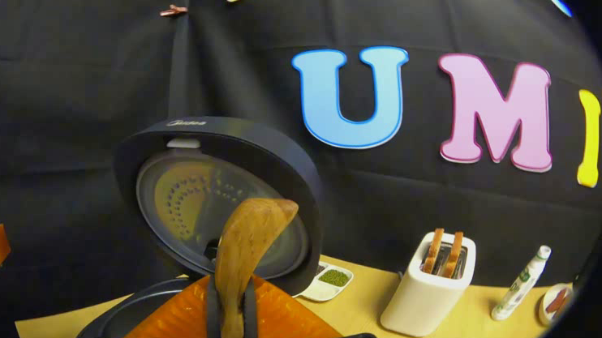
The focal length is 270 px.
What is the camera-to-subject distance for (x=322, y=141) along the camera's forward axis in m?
0.749

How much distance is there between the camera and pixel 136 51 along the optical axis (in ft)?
2.543

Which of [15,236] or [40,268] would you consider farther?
[40,268]

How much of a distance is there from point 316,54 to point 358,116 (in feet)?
0.776

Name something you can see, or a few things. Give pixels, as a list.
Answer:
- rice cooker [216, 205]
- wooden spoon [248, 241]

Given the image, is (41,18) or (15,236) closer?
(41,18)

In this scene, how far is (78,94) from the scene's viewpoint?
61.9 centimetres

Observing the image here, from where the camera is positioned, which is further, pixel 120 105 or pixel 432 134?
pixel 120 105

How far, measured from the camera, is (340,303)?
0.479 metres

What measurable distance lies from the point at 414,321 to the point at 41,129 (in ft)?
3.752

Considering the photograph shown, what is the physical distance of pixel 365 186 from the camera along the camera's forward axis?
71.7 cm

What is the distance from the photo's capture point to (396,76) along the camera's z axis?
0.621 metres

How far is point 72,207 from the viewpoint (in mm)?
668

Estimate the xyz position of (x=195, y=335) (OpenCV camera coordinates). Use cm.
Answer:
(-3.4, 7.2, 7.4)

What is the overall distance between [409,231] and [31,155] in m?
1.201

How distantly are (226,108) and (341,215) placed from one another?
0.533 meters

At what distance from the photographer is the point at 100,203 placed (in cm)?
77.1

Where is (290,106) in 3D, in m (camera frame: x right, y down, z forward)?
(-0.025, -0.212, 0.772)
